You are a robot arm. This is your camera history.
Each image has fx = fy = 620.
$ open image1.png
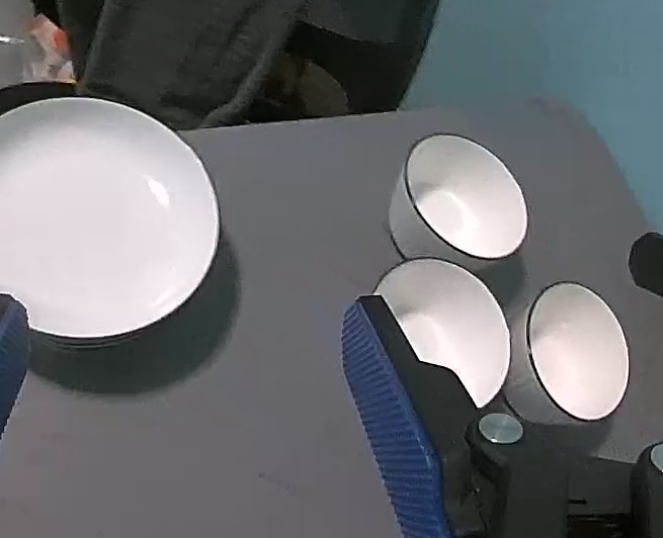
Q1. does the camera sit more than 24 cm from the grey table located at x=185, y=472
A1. yep

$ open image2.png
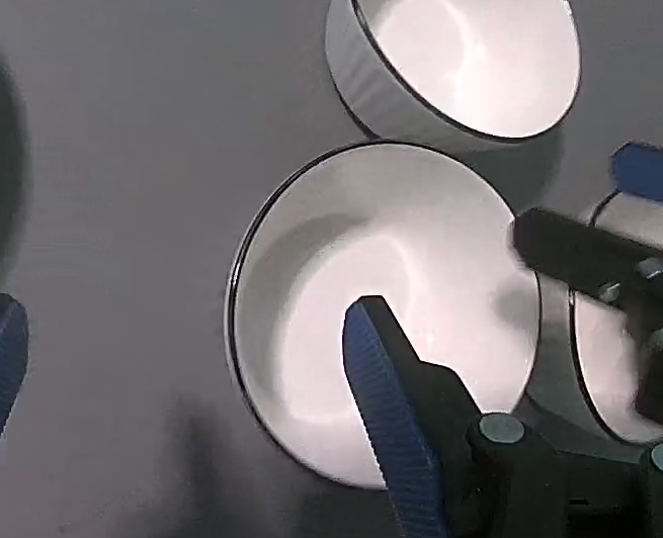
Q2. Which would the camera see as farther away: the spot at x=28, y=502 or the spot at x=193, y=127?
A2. the spot at x=193, y=127

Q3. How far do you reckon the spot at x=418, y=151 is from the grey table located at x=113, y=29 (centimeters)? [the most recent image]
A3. about 12.0 cm

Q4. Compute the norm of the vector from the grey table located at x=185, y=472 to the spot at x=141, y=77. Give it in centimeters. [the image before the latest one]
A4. about 42.2 cm

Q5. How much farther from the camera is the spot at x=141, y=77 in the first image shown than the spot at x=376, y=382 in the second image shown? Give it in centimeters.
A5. 48.7 cm

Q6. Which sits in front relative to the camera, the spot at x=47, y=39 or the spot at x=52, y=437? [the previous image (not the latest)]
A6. the spot at x=52, y=437

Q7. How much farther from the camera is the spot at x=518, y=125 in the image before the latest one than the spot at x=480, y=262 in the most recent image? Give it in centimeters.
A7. 37.2 cm

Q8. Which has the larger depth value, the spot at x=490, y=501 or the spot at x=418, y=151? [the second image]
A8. the spot at x=418, y=151

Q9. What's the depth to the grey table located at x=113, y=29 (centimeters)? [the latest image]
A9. about 20.6 cm

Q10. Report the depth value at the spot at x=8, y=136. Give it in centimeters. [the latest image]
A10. about 18.8 cm

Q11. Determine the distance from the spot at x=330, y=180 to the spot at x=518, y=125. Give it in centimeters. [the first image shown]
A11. about 23.3 cm

